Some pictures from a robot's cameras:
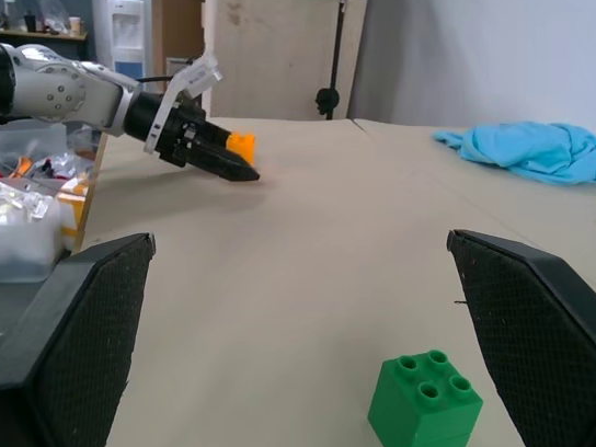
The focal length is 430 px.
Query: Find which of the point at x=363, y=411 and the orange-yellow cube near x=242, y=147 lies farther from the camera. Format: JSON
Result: {"value": "orange-yellow cube near x=242, y=147"}
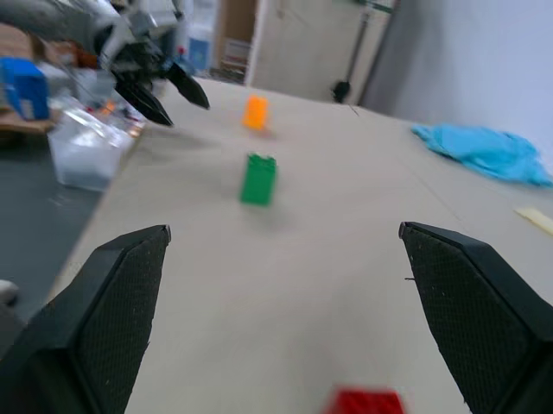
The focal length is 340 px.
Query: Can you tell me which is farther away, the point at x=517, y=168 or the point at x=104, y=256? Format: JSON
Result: {"value": "point at x=517, y=168"}
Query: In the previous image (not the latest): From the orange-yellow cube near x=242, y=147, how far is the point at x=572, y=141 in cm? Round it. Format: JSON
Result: {"value_cm": 49}
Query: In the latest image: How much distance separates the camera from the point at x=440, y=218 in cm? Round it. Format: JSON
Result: {"value_cm": 42}
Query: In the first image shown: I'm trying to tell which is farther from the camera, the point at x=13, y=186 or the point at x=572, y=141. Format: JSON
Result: {"value": "point at x=13, y=186"}
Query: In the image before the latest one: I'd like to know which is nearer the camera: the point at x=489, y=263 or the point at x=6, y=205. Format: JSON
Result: {"value": "point at x=489, y=263"}
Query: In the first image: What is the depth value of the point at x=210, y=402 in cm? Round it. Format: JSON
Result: {"value_cm": 21}
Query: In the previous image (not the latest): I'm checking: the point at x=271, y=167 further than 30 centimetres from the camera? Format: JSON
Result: {"value": true}
